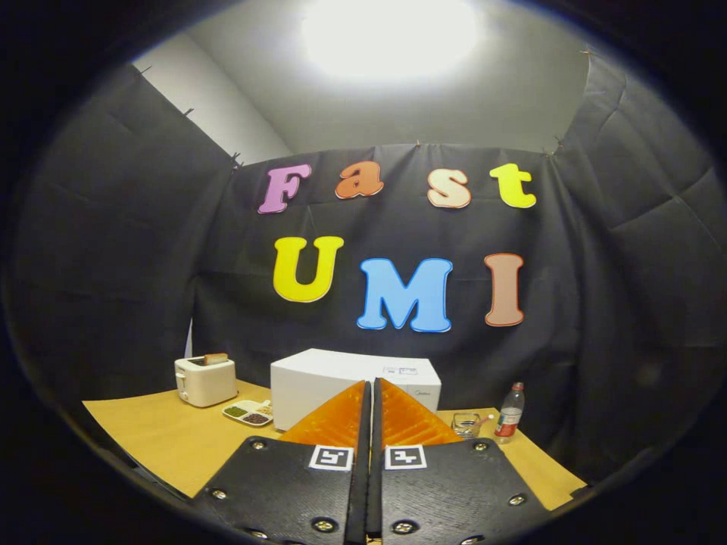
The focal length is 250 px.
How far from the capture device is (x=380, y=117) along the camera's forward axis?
2099 millimetres

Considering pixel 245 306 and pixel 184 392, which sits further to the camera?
pixel 245 306

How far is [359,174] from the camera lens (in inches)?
43.42

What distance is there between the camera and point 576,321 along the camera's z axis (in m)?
0.631

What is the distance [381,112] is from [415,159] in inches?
62.18

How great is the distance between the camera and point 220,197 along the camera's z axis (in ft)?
3.997

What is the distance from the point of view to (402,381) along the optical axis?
0.476 m

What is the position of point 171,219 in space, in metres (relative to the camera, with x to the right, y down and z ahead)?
(-0.928, -0.301, 0.905)

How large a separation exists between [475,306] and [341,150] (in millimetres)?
1114

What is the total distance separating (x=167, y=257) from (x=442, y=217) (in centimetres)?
123.8

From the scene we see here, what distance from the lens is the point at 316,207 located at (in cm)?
108.8

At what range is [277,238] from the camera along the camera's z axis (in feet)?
3.529

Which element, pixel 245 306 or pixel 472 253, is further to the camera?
pixel 245 306

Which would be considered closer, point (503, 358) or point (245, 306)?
point (503, 358)

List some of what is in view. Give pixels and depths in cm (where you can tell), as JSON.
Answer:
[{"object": "glass", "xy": [465, 424]}, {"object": "microwave", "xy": [340, 378], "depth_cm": 48.3}, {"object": "tray", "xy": [248, 413], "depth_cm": 56.4}, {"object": "toaster", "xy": [205, 381], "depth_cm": 56.3}, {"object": "table", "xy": [166, 439]}, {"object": "bottle", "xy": [510, 413], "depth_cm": 42.5}]

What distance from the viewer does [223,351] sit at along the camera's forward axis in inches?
37.57

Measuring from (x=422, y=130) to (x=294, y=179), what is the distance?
178.9 centimetres

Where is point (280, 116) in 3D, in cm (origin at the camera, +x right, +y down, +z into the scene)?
(-97.6, -204.9, 218.7)
